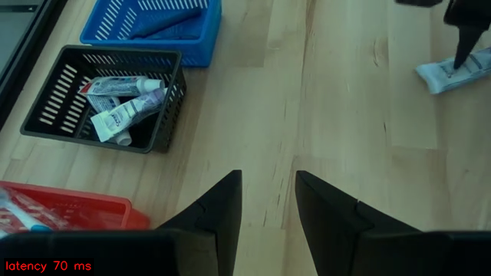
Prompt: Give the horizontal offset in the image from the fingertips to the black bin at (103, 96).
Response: 18.1 cm to the left

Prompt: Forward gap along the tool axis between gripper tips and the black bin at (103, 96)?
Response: 19.5 cm

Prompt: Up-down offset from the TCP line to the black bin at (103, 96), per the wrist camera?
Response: 0.4 cm up

